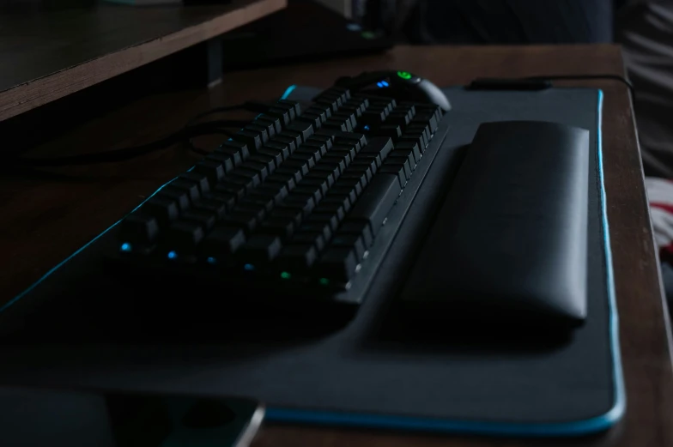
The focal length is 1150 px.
- What's the range from the camera to the keycap seen at [377, 201] in centimetres? Reply in plain English.
- 82.6 cm, roughly.
- Tell me the distance between the camera and the keyboard seen at [289, 200]. Measure in centimetres. Reply in plain English.
- I'd say 79.9 cm.
- Which object lies further away from the lens, the surface at [27, 381] or the black cable seen at [151, 145]? Reply in plain English.
- The black cable seen at [151, 145] is further away.
- Tell me the distance between the camera and the surface at [203, 345]. Measure in centimetres. Reply in plain English.
- 71.6 cm, roughly.
- how far is it the keyboard seen at [289, 200] to the surface at [27, 381]
Measure in centimetres. Reply in plain English.
- I get 21.8 cm.
- distance from camera to the surface at [573, 276] in centimetres? Reply in plain English.
- Its depth is about 72.7 cm.
